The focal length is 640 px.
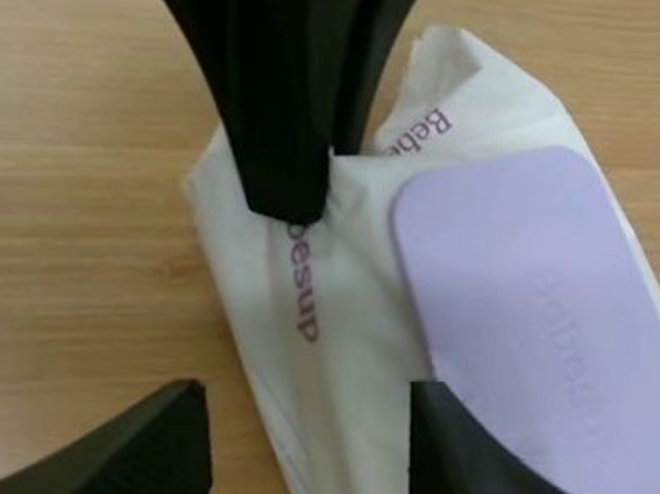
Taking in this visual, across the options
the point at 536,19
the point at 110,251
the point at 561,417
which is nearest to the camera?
the point at 561,417

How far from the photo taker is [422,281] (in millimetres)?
156

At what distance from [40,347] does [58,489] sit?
0.450 ft

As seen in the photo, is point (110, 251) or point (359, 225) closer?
point (359, 225)

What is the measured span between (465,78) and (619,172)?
0.126 meters

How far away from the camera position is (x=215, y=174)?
0.591 ft

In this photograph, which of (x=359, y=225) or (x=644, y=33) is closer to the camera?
(x=359, y=225)

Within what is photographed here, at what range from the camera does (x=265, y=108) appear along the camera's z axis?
15.7 cm

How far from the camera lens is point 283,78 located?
14.9 centimetres

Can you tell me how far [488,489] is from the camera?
7.3 cm

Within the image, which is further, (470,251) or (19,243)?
(19,243)

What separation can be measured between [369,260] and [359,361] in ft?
0.087

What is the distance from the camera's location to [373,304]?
0.163 meters

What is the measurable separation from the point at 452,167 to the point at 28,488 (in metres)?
0.120

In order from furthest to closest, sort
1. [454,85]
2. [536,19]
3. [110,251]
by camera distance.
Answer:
1. [536,19]
2. [110,251]
3. [454,85]

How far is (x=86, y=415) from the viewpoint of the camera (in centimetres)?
19.9

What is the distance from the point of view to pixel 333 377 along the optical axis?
0.551 feet

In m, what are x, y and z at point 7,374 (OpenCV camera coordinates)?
(-0.094, 0.037, 0.196)

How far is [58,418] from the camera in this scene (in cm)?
19.7

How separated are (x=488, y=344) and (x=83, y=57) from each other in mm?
167

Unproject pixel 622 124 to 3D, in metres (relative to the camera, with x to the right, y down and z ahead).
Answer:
(0.135, -0.057, 0.284)

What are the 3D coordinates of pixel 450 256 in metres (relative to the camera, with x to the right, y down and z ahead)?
(0.030, 0.002, 0.158)

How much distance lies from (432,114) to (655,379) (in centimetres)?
9.4
